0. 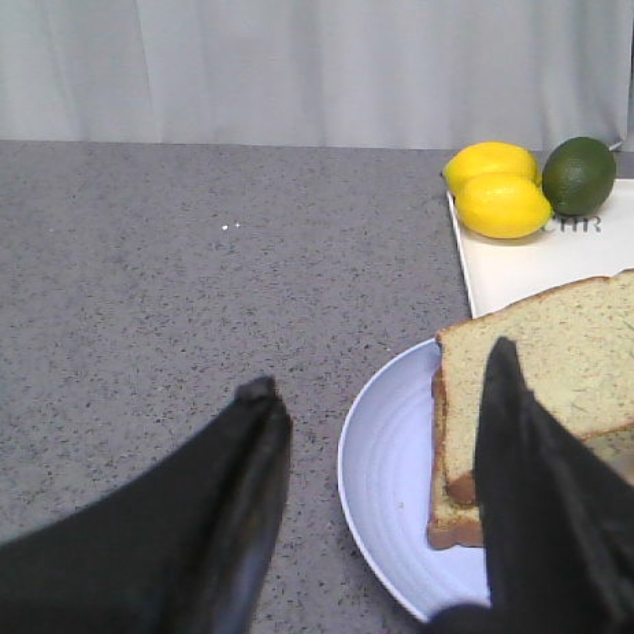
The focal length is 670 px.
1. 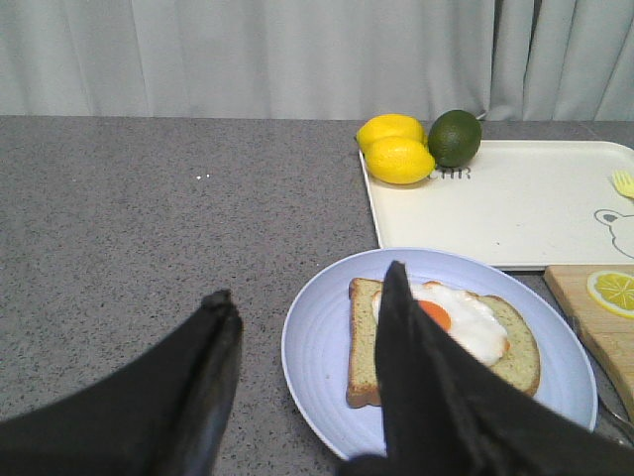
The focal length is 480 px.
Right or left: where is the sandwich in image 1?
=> right
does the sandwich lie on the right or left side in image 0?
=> right
